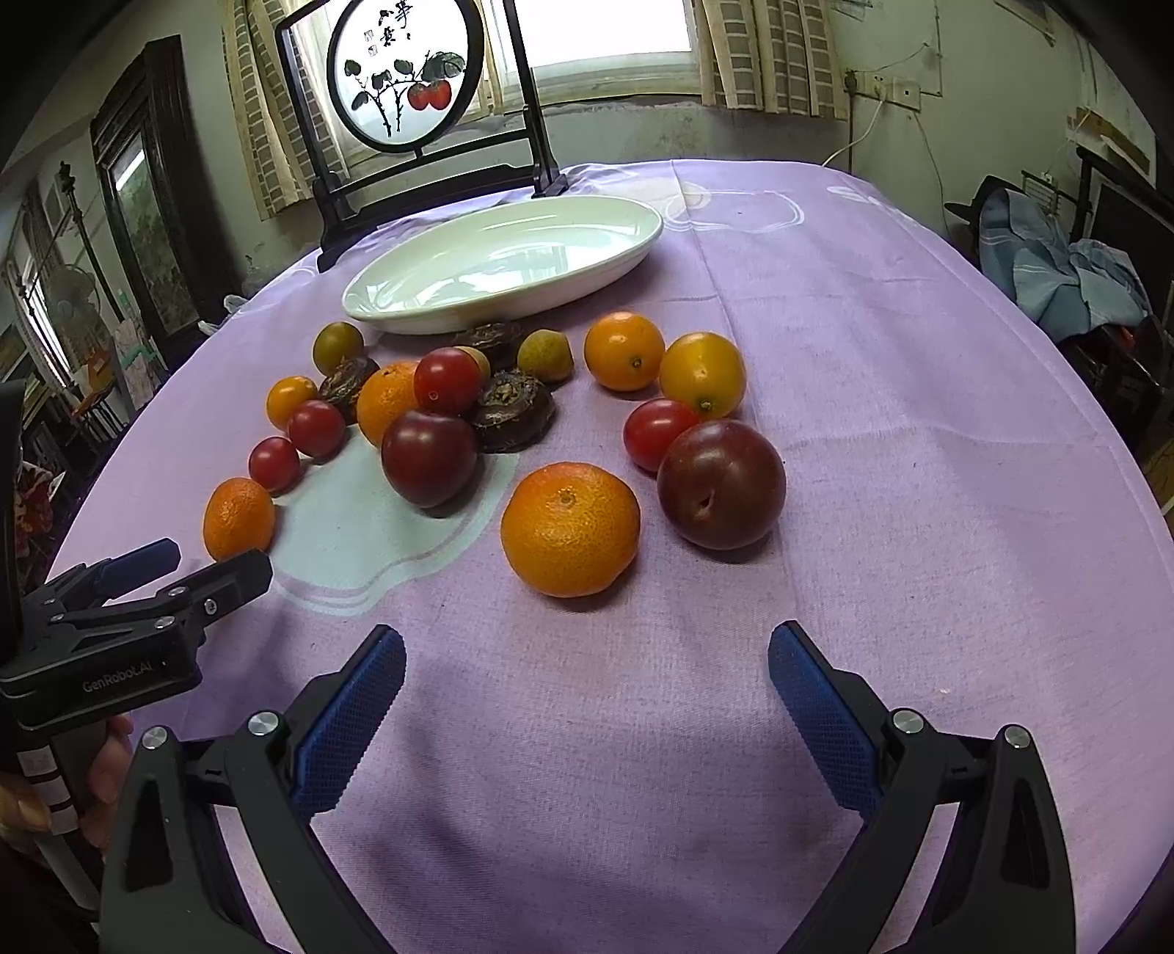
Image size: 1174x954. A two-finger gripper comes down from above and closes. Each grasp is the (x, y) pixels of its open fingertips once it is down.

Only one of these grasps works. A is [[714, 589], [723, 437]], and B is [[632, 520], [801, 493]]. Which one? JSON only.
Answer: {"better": "A", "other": "blocked"}

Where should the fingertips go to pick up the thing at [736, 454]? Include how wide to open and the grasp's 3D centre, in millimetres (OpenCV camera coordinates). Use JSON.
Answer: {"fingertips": [[657, 450], [806, 551]], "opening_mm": 65, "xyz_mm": [46, -1, 146]}

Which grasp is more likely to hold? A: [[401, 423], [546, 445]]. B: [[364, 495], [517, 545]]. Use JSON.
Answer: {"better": "A", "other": "slips"}

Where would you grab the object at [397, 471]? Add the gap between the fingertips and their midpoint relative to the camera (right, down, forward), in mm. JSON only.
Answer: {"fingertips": [[376, 486], [549, 377]], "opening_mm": 90, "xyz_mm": [-54, -31, 188]}

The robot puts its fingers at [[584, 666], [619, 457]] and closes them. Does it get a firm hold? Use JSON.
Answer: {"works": true}

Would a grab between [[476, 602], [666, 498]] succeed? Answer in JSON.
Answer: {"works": false, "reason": "blocked"}

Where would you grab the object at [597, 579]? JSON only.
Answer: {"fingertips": [[521, 656], [621, 460]]}

